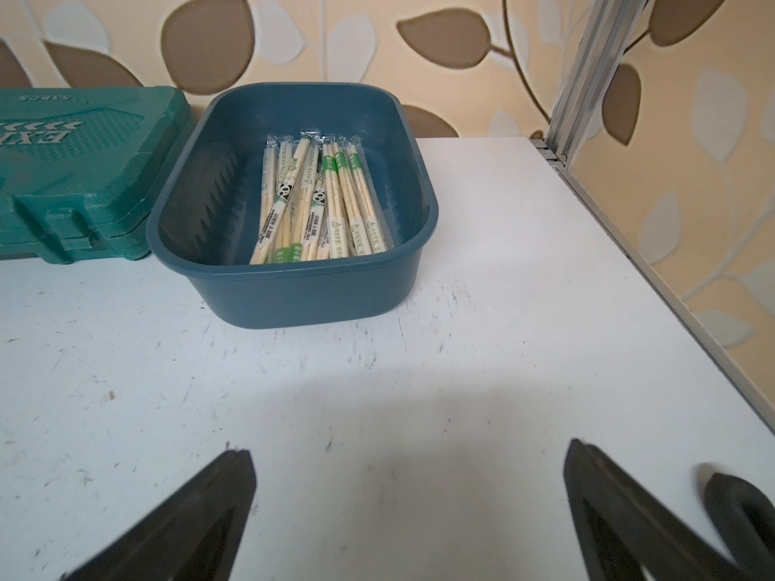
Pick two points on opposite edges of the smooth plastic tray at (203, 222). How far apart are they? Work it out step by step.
True size: about 16.7 cm
Opposite edges: (155, 205), (437, 205)
Size in pixels = 437 - 155 = 282 px
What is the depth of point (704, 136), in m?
0.282
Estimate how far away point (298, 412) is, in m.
0.184
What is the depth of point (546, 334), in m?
0.233
